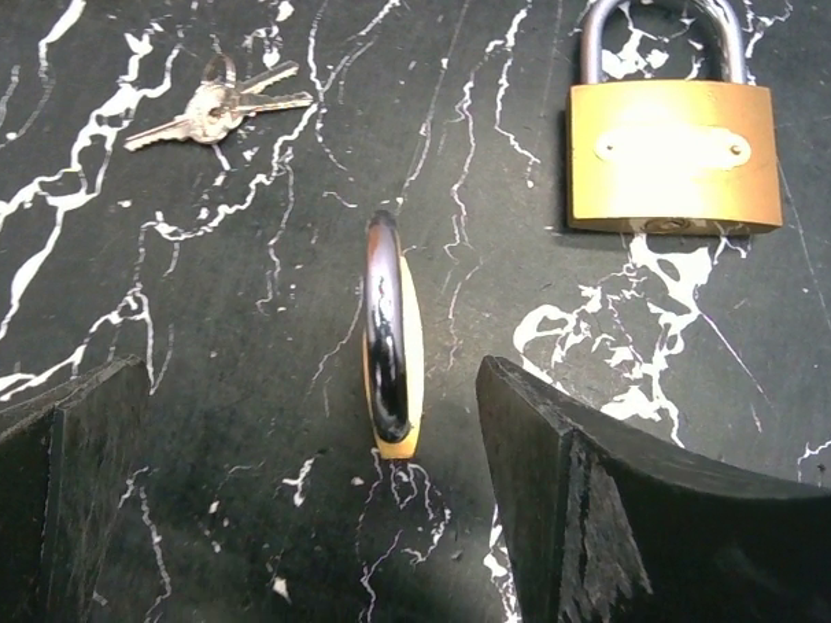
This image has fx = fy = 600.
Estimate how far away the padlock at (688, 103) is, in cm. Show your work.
Real size ≈ 6.6 cm
Opposite edges: (569, 103), (771, 103)
Size in pixels = 771 - 569 = 202 px
Depth = focal length * real size / size in pixels = 600 * 6.6 / 202 = 19.6 cm
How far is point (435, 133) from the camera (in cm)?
22.5
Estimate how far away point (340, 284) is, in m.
0.217
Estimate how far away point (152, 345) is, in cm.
21.9
